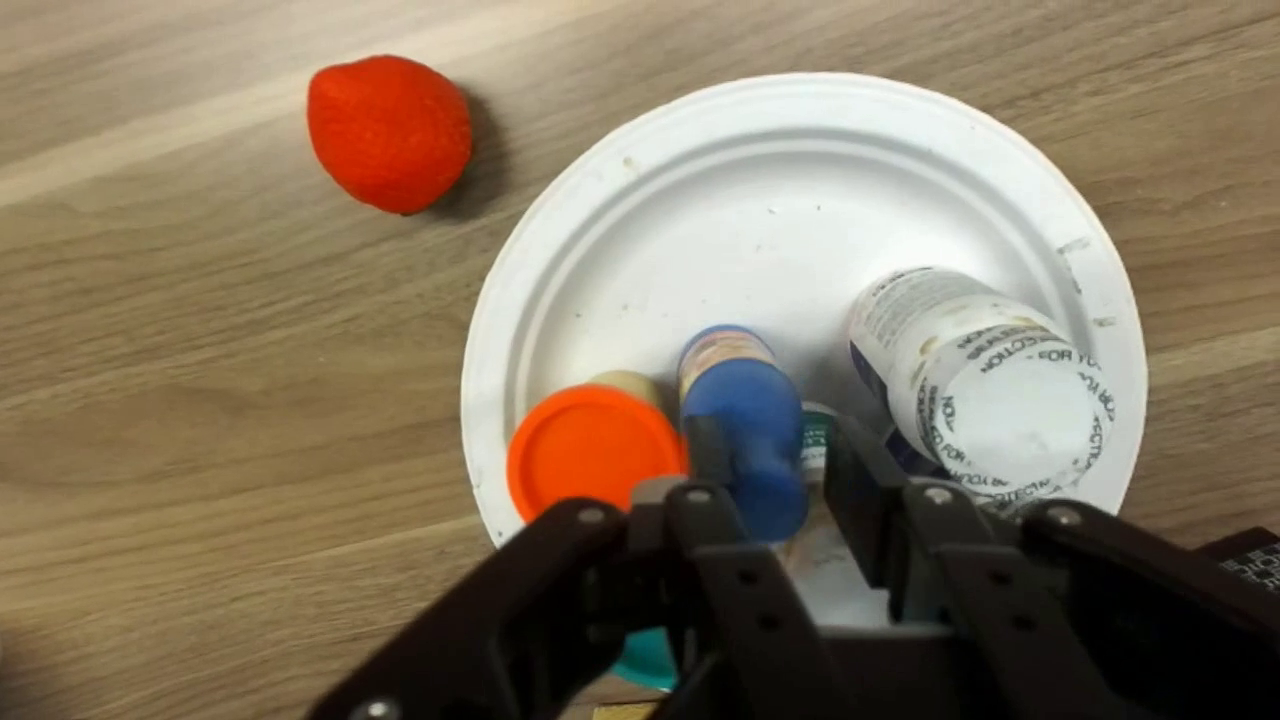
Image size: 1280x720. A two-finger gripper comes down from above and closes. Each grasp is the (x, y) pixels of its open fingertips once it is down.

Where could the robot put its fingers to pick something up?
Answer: [[410, 24], [416, 246]]

